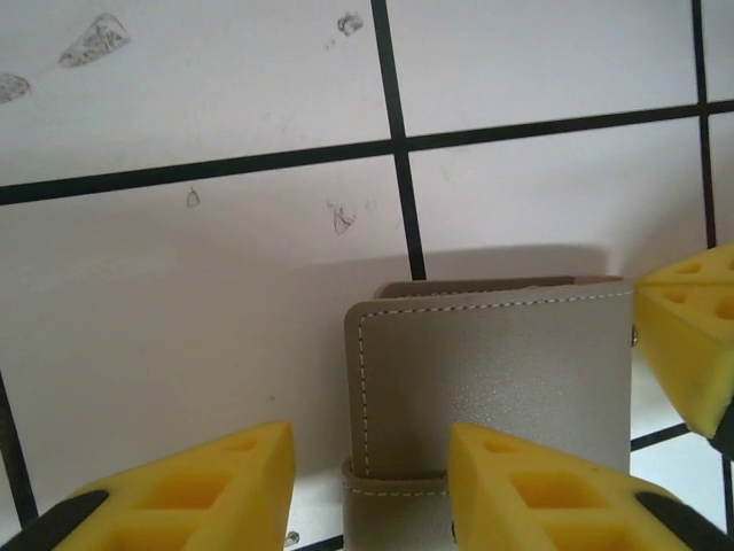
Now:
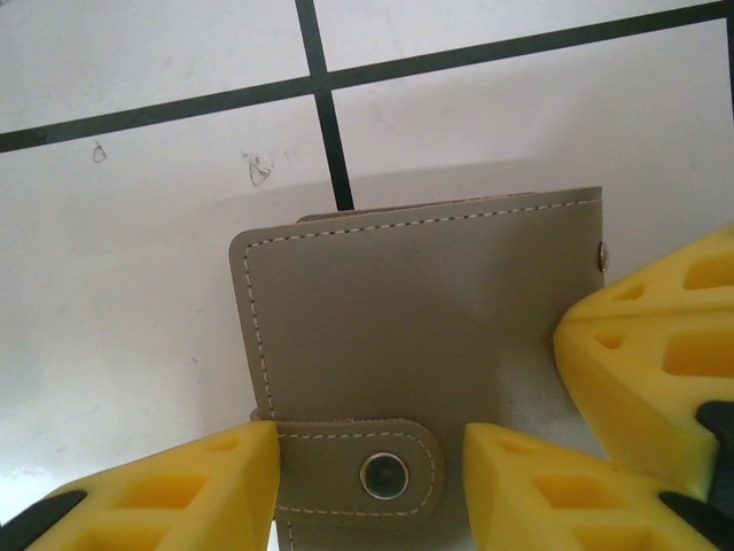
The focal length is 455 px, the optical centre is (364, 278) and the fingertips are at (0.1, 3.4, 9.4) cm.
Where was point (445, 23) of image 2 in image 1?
[505, 103]
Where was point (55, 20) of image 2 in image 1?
[162, 72]
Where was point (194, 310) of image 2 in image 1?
[275, 350]
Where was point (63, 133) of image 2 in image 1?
[161, 177]
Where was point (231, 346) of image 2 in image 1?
[316, 394]
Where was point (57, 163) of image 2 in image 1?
[152, 205]
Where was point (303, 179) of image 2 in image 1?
[381, 230]
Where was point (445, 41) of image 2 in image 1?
[504, 118]
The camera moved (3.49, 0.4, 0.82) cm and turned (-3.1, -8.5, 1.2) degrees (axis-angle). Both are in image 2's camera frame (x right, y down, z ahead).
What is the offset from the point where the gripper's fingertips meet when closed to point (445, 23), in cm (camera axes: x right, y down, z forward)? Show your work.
Same point in image 1: (505, 103)
Lens distortion: small
Without the rotation = (505, 103) rotated by (3.1, 8.5, -1.2) degrees = (583, 58)
Parallax in x = 583 − 445 = 138 px
Pixels from centre = 583 − 364 = 219 px
Depth = (focal length × move right − pixels from centre × move ahead) ÷ parallax = (455 × 3.49 − 219 × 0.82) ÷ 138 = (1587.95 − 179.58) ÷ 138 = 1408.37 ÷ 138 = 10.2 cm
Right of the camera = (x − centre x) × depth ÷ focal length = (445 − 364) × 10.2 ÷ 455 = 1.8 cm
Down from the camera = (y − centre y) × depth ÷ focal length = (23 − 278) × 10.2 ÷ 455 = -5.7 cm
Offset = (right, down, depth) − fingertips = (1.8, -5.7, 10.2) − (0.1, 3.4, 9.4) = (1.7, -9.1, 0.8) cm
Would closing now pinch that exact spot? no
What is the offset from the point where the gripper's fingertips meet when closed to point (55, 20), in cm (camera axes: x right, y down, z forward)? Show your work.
Same point in image 1: (162, 72)
Lens distortion: small
Without the rotation = (162, 72) rotated by (3.1, 8.5, -1.2) degrees = (230, 57)
Parallax in x = 230 − 55 = 175 px
Pixels from centre = 230 − 364 = -134 px
Depth = (focal length × move right − pixels from centre × move ahead) ÷ parallax = (455 × 3.49 − (-134) × 0.82) ÷ 175 = (1587.95 − (-109.88)) ÷ 175 = 1697.83 ÷ 175 = 9.7 cm
Right of the camera = (x − centre x) × depth ÷ focal length = (55 − 364) × 9.7 ÷ 455 = -6.6 cm
Down from the camera = (y − centre y) × depth ÷ focal length = (20 − 278) × 9.7 ÷ 455 = -5.5 cm
Offset = (right, down, depth) − fingertips = (-6.6, -5.5, 9.7) − (0.1, 3.4, 9.4) = (-6.7, -8.9, 0.3) cm
Would closing now pinch that exact spot? no
